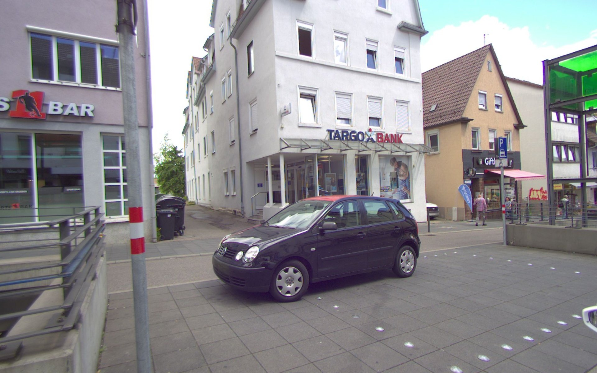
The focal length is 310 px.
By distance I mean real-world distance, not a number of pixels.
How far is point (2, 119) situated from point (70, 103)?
171 cm

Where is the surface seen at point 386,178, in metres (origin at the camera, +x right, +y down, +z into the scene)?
(4.62, -0.51, 16.57)

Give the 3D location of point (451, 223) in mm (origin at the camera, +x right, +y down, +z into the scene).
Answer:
(8274, 1804, 16780)

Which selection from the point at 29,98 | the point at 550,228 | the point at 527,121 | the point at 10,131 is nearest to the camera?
the point at 550,228

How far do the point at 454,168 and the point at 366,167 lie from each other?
7950 millimetres

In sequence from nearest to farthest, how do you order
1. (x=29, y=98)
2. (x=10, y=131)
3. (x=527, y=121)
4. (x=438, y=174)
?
(x=29, y=98) → (x=10, y=131) → (x=438, y=174) → (x=527, y=121)

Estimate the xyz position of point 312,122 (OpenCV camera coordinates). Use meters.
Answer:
(0.56, -2.94, 14.02)

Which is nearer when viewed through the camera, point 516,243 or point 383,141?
point 516,243

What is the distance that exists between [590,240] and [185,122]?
124 feet

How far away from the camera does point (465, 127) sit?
20.1 meters

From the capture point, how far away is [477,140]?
20854 mm

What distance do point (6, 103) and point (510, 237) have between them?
50.2 ft

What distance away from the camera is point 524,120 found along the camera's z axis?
26729mm

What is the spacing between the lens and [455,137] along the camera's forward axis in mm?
19981

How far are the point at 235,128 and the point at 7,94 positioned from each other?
1017 centimetres

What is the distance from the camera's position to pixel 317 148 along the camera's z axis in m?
14.2

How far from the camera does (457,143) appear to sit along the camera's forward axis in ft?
65.3

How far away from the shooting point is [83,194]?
983 cm

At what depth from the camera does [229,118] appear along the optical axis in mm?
19090

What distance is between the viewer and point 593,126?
32309 mm

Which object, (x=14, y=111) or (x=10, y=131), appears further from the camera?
(x=10, y=131)

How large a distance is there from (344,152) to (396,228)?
9.85 metres

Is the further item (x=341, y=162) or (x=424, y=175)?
(x=424, y=175)
